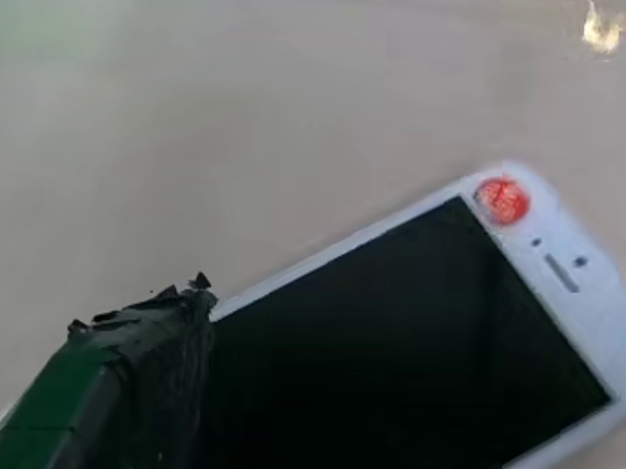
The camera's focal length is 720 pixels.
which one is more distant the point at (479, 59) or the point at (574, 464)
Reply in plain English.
The point at (479, 59) is deeper.
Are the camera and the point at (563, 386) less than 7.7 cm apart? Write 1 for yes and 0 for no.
0
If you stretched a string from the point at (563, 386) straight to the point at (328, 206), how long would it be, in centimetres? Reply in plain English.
Approximately 6.3 cm.
